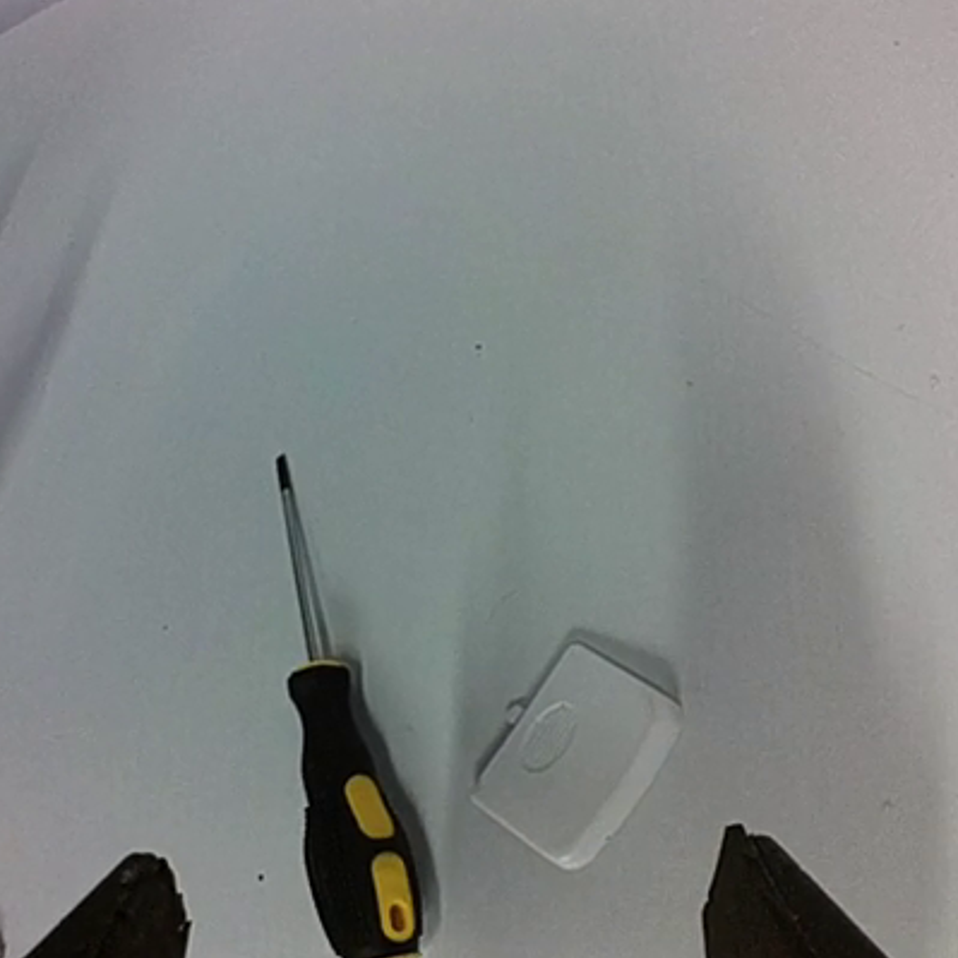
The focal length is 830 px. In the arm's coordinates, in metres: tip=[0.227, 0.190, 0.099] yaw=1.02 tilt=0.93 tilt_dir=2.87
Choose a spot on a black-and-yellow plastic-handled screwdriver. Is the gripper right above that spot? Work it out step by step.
Black-and-yellow plastic-handled screwdriver: at (361, 875)
Going straight down, the gripper lands at: (596, 859)
Offset right in the image ~ -0.051 m
Offset up in the image ~ -0.002 m
Image right, in the arm's axes = (cos(yaw), sin(yaw)) = (cos(1.02), sin(1.02)) = (0.523, 0.852)
Image up, in the arm's axes = (-sin(yaw), cos(yaw)) = (-0.852, 0.523)
Move = offset right * image right + offset up * image up = -0.051 * (0.523, 0.852) + (-0.002) * (-0.852, 0.523) = (-0.025, -0.044) m
Target = tip + move = (0.227, 0.190) + (-0.025, -0.044) = (0.202, 0.146) m
Length of the move = sqrt((-0.025)**2 + (-0.044)**2) = 0.051 m
Lined up (within 0.02 m)? 0.051 >= 0.02, so no
